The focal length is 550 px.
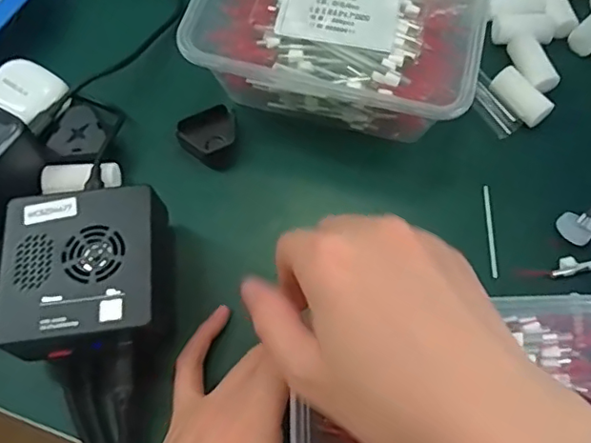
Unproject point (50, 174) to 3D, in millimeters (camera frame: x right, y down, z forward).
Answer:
(-143, -28, 334)

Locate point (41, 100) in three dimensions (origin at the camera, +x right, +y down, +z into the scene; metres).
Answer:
(-0.160, -0.077, 0.359)

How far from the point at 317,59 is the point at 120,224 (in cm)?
14.4

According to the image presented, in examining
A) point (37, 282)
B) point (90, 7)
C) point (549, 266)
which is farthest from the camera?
point (90, 7)

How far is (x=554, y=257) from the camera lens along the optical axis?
0.32m

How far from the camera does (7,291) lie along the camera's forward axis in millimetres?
276

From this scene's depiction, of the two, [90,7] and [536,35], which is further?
[90,7]

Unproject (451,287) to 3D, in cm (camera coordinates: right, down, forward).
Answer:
(5.3, 2.2, 18.5)

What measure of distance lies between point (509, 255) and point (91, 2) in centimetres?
34.8

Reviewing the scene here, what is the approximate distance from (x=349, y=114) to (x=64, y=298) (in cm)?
18.8

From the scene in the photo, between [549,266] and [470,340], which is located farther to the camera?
[549,266]

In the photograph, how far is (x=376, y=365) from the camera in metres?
0.18

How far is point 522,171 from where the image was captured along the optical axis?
0.34m

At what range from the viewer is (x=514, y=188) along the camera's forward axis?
1.116 feet

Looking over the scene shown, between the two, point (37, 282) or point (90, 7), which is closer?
point (37, 282)

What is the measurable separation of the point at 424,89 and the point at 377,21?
0.168 feet

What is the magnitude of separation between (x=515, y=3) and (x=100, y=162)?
304mm

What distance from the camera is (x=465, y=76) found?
304mm

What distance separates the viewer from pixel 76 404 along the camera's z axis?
296 mm

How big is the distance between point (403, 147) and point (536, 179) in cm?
8.7

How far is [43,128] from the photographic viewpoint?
0.34m

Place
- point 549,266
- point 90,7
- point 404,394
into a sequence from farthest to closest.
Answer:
point 90,7 → point 549,266 → point 404,394

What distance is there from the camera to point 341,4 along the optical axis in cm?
32.5
